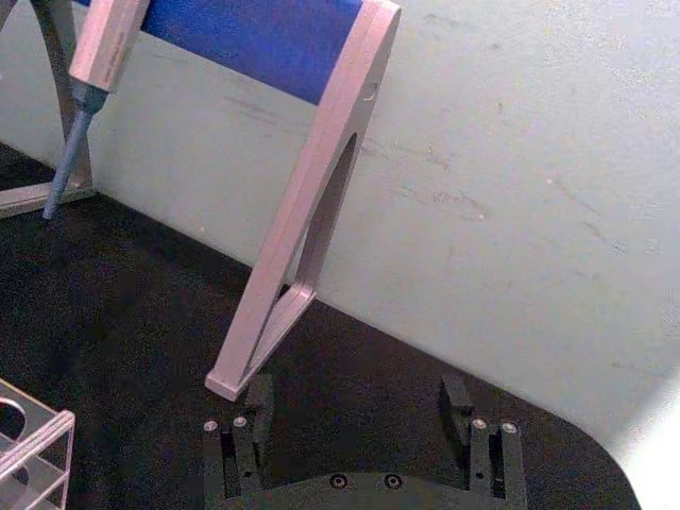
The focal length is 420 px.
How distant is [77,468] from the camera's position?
230 millimetres

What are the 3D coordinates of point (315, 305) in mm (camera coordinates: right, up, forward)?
(-24, -53, 439)

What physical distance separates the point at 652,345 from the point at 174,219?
500 mm

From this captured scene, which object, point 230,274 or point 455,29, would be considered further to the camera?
point 230,274

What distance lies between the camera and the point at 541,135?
1.142ft

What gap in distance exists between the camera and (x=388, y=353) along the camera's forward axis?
16.25 inches

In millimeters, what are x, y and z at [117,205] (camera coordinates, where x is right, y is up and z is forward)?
(-250, 56, 472)

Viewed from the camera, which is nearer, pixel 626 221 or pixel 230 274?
pixel 626 221

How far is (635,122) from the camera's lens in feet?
1.077

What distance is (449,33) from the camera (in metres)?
0.339

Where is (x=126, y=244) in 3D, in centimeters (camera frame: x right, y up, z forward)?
(-21.0, 1.0, 41.5)

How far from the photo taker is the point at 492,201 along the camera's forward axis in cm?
37.6

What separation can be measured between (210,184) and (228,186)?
21 millimetres

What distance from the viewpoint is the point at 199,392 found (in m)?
0.297

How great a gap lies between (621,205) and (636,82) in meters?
0.097

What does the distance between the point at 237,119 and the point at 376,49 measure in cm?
20.8

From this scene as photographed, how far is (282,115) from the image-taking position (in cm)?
40.2

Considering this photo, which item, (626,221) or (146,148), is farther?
(146,148)

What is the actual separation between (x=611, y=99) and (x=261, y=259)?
29.9 cm

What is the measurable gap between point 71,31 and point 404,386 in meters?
0.431

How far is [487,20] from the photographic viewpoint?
330 millimetres
